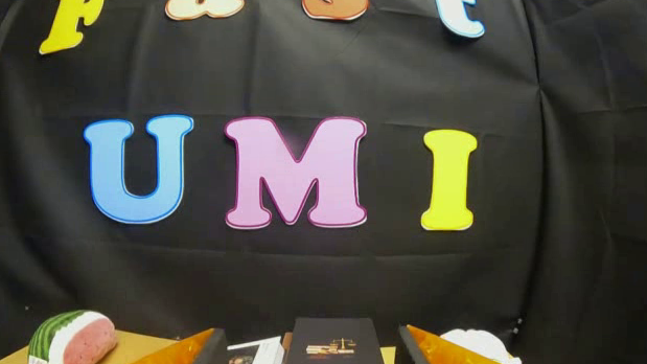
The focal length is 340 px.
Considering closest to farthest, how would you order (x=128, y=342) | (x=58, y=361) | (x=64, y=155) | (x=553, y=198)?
(x=58, y=361)
(x=128, y=342)
(x=64, y=155)
(x=553, y=198)

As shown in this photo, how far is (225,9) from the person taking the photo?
918mm

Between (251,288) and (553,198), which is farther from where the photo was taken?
(553,198)

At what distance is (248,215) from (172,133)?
13.36 inches

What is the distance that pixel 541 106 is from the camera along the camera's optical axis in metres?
1.073

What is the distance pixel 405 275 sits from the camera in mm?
937

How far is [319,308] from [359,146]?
0.528 m

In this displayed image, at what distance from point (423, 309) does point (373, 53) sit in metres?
0.899

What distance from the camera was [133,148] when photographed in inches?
34.37

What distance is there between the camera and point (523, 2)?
116.4 cm

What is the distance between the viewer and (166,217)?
0.872m

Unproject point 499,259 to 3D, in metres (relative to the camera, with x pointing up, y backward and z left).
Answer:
(-0.287, -0.992, -0.575)

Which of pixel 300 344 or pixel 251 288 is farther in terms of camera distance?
pixel 251 288

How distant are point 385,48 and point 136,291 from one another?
1.119 meters

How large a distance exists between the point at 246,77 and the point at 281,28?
0.215 meters

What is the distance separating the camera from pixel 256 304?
87.8cm

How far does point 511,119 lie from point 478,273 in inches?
23.56

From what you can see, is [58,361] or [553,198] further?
[553,198]

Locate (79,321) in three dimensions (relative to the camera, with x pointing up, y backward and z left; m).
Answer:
(-0.356, -0.568, 0.550)

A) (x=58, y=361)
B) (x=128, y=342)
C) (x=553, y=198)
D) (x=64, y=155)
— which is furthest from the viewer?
(x=553, y=198)

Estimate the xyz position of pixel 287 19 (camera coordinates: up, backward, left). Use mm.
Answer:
(574, -944, 107)

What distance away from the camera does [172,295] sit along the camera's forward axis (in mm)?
853

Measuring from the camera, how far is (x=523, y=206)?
101.8cm
